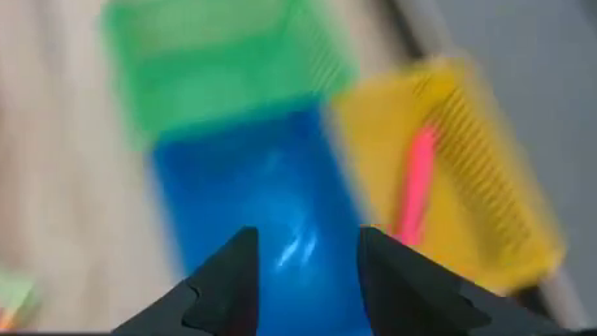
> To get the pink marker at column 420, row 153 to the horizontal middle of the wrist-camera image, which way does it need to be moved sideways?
Left
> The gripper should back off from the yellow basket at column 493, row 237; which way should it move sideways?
Left
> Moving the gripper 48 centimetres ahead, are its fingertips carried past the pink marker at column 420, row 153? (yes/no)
Yes
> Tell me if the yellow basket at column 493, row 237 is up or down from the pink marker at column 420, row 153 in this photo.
Down
